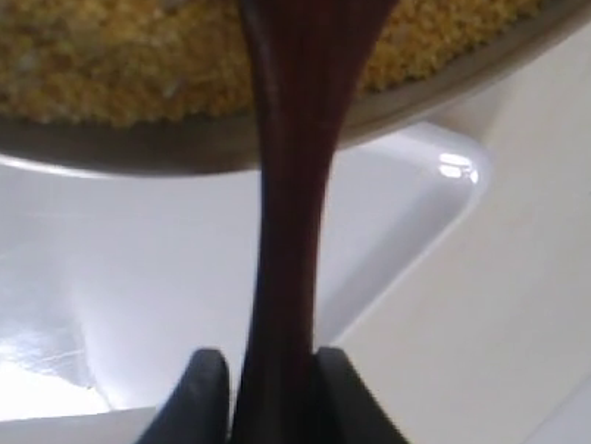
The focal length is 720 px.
Q1. the point at (584, 141) further from lens than the millet at (24, 0)
A1. yes

Q2. Work out which of the point at (55, 388) and the wooden spoon at (288, 188) is closer to the camera.
A2. wooden spoon at (288, 188)

Q3. quick q: the point at (538, 287) under 20 centimeters from the cam?
A3. no

Q4. distance the millet at (24, 0) and the wooden spoon at (288, 188)
Answer in cm.
A4. 4.0

Q5. What's the camera depth reading for the point at (210, 34)? Answer in cm.
A5. 9.5

Q6. How far is the point at (571, 200) beyond the point at (280, 87) as seen from the camera? Answer in cm.
A6. 24.3

